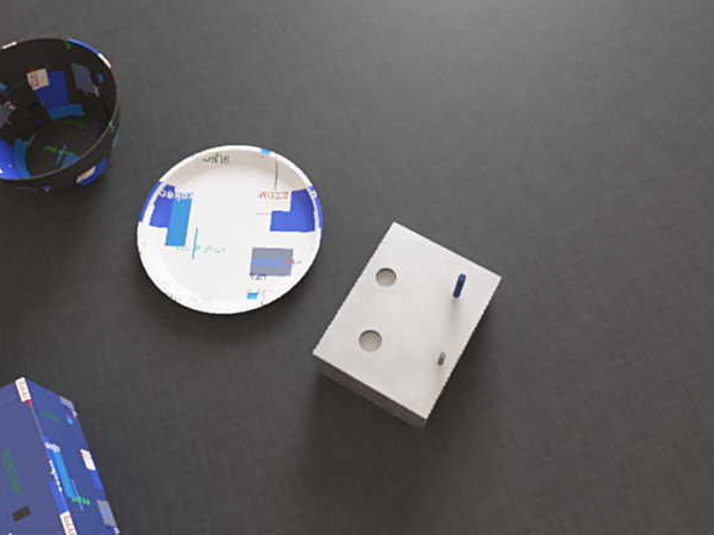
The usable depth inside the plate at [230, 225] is 10mm.
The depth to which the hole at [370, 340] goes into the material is 7mm.
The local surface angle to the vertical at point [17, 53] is 12 deg.
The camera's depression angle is 68 deg.
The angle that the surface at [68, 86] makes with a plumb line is 26 deg.
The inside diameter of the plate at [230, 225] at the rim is 144mm.
